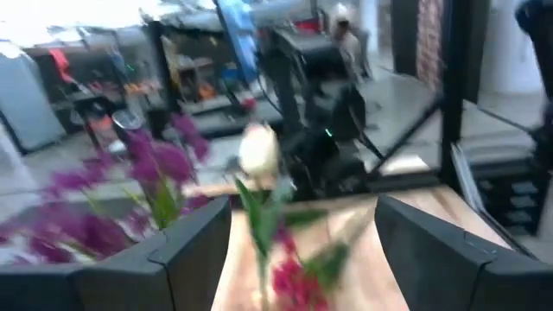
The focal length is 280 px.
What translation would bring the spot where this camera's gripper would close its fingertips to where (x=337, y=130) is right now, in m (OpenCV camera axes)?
(0.081, -0.063, 0.326)

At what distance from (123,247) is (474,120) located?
12.341ft

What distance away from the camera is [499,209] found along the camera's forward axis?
0.695 metres

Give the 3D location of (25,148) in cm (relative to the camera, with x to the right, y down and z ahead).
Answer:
(-406.0, -16.0, 443.4)

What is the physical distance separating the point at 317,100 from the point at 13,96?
564.9 cm

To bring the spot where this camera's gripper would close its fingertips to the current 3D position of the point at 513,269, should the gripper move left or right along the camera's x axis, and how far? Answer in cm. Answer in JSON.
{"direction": "right", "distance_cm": 3.6}

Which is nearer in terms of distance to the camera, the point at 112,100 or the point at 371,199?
the point at 371,199

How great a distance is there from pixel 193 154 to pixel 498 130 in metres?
3.422

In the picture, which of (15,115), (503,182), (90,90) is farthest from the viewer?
(15,115)

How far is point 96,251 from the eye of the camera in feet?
0.872

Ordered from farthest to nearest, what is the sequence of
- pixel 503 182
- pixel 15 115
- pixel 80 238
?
1. pixel 15 115
2. pixel 503 182
3. pixel 80 238

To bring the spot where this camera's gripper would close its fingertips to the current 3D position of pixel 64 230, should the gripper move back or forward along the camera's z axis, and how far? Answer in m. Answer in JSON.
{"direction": "forward", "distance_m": 0.147}

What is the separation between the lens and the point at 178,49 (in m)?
1.084

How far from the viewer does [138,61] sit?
4.258 metres

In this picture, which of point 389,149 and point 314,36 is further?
point 389,149

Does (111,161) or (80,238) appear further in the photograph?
(111,161)

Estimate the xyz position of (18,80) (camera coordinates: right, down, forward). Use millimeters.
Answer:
(-3983, -1183, 4239)

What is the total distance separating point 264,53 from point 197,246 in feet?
2.053

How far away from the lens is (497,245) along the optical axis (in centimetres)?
6.6

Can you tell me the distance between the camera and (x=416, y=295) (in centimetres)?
8.0

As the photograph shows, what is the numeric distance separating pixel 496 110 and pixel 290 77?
12.082 ft

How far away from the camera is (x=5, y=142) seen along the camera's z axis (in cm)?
434.0

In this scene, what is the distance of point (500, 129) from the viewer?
111.53 inches

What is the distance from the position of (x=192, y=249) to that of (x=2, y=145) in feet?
19.990

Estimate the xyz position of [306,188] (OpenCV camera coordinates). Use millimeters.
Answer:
(70, 79, 721)

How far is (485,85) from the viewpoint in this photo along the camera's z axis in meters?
3.742

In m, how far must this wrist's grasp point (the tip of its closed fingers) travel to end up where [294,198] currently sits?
0.628
